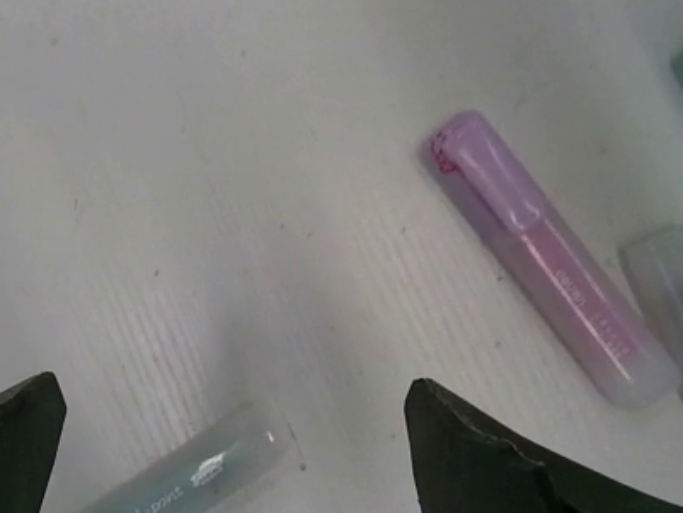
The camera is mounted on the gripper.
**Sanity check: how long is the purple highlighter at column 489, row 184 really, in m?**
roughly 0.118 m

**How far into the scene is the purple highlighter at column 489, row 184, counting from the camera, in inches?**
roughly 8.8 in

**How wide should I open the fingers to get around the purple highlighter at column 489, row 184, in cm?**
roughly 2.4 cm

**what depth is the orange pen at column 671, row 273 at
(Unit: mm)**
roughly 225 mm

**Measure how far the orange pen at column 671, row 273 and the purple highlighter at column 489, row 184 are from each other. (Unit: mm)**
roughly 69 mm

